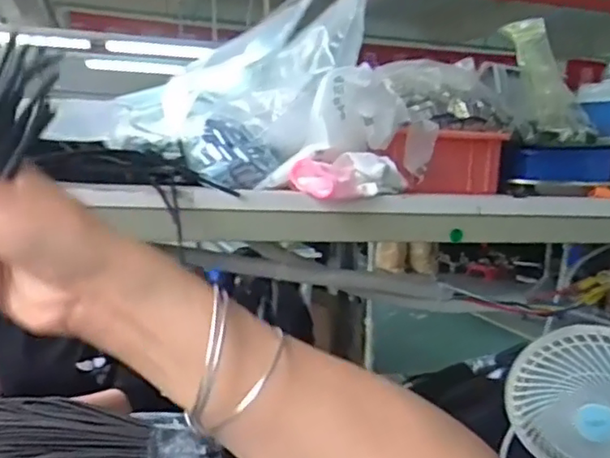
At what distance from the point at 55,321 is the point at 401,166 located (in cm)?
46.7

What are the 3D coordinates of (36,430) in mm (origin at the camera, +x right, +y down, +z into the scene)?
(-279, 209, 641)

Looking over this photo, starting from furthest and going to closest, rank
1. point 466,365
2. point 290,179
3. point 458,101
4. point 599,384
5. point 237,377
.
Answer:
1. point 466,365
2. point 599,384
3. point 458,101
4. point 290,179
5. point 237,377

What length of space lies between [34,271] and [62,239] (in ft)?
0.070

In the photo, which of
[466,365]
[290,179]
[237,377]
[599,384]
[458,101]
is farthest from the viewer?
[466,365]

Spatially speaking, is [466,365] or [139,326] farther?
[466,365]

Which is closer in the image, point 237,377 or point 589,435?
point 237,377

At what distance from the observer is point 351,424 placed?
28.1 cm

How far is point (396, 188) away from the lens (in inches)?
25.66

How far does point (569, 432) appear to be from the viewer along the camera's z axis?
0.826 meters

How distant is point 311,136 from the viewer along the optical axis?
664mm

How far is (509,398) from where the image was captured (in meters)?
0.895

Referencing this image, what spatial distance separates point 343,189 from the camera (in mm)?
587

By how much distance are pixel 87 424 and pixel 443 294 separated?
42.9cm

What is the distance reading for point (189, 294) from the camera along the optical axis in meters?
0.300

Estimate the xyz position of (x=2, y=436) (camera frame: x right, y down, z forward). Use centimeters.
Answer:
(-30.2, 20.7, 61.6)

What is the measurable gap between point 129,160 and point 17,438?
1.004 feet

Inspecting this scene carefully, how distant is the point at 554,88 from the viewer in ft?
2.623

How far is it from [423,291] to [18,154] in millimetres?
530

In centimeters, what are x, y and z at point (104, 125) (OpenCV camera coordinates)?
(-18.0, -9.3, 55.7)

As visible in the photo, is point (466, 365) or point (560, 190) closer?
point (560, 190)

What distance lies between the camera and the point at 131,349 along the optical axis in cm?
29.8

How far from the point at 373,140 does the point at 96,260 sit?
42.7 centimetres
